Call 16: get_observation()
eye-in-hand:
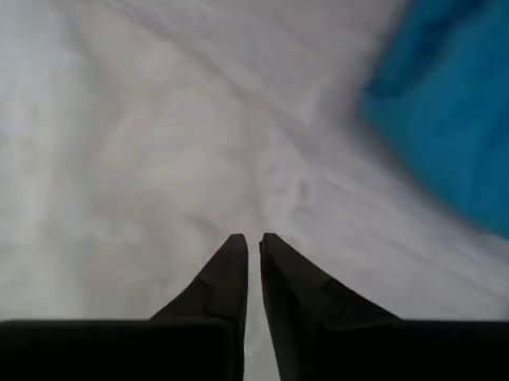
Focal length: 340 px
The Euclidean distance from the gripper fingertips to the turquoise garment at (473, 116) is 12.9 cm.
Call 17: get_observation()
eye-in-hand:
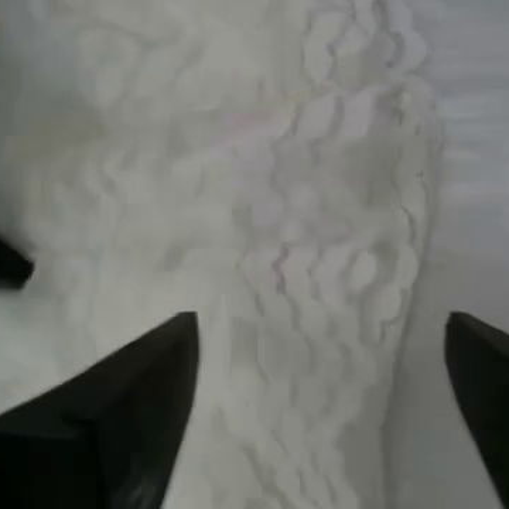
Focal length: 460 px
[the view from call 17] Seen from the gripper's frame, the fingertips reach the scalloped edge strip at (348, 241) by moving 1.3 cm to the right, 0.6 cm up and 5.1 cm forward.
